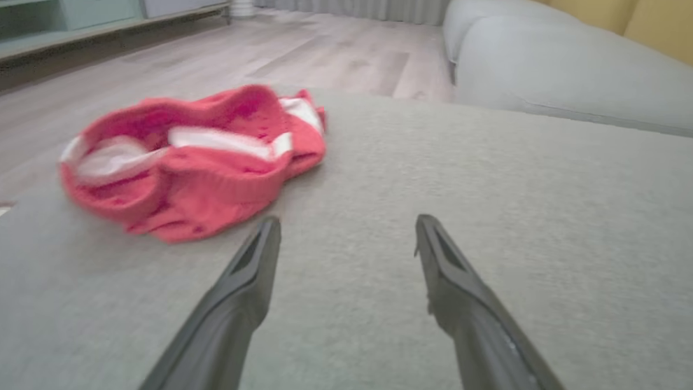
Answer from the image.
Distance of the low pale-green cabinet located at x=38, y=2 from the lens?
1.445 meters.
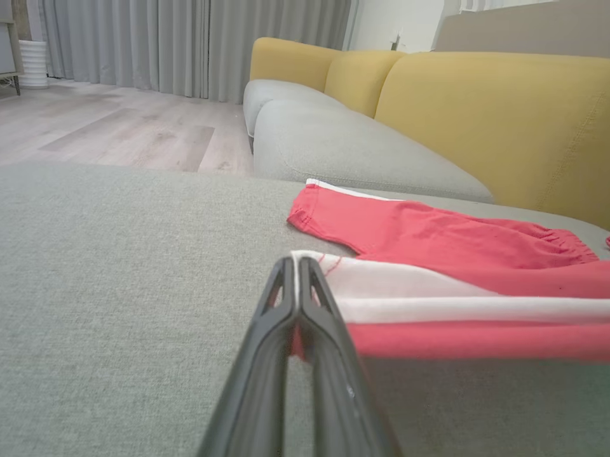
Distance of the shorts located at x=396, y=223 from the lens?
0.342 meters.
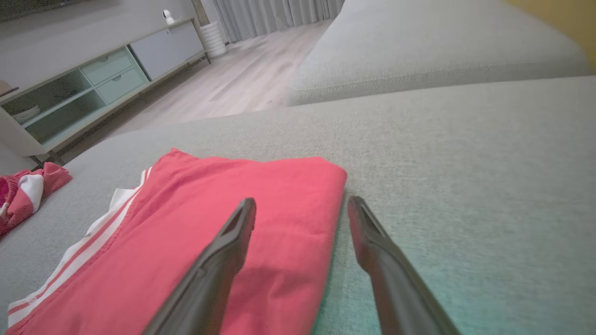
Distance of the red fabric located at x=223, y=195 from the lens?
0.169 meters.
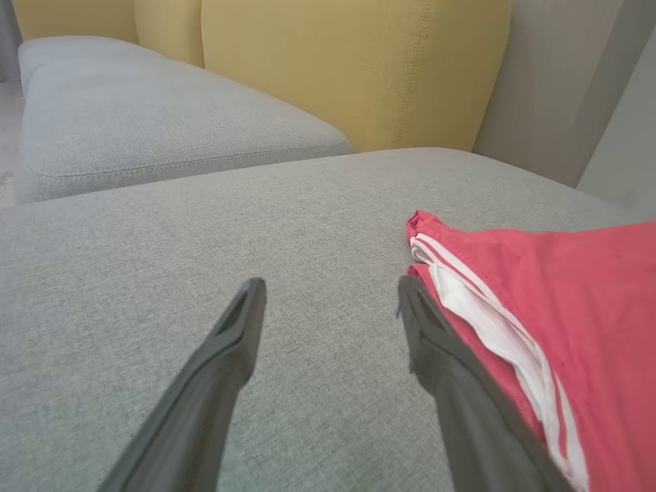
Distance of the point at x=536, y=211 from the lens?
0.335 meters.
